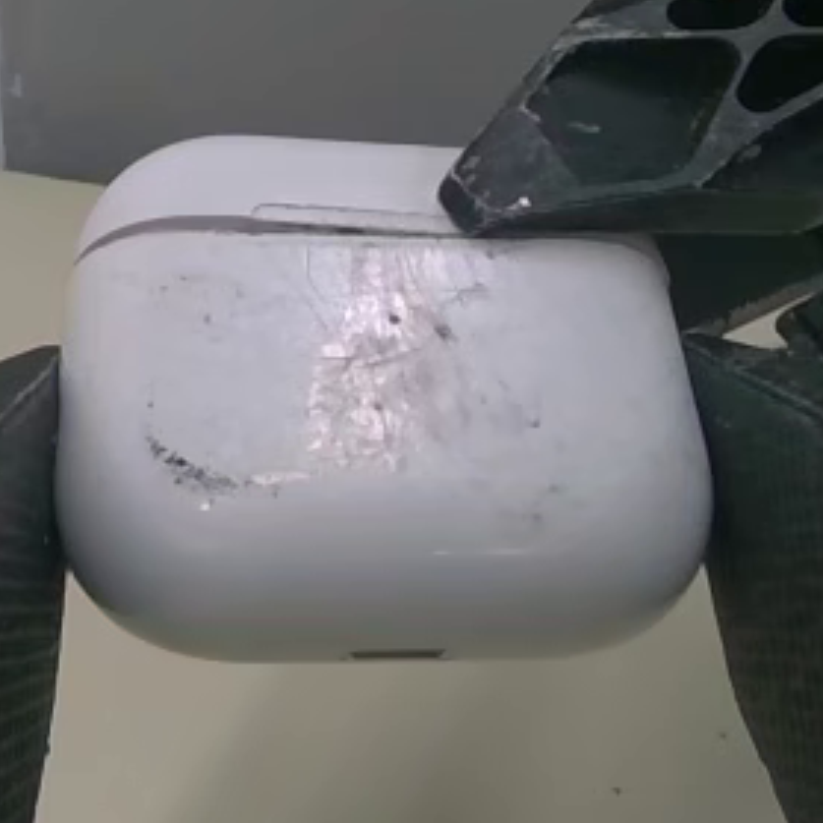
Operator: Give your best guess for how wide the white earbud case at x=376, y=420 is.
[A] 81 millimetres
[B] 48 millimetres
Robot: B
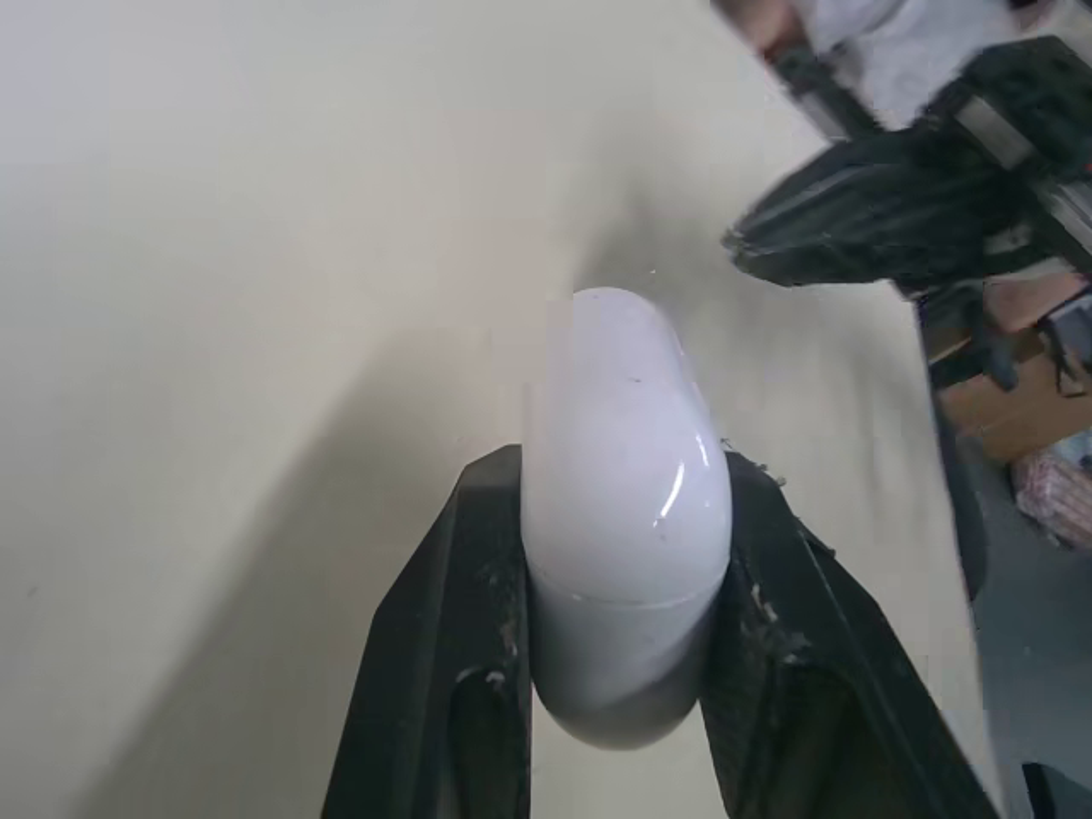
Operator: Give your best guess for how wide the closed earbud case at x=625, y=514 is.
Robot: 20 millimetres
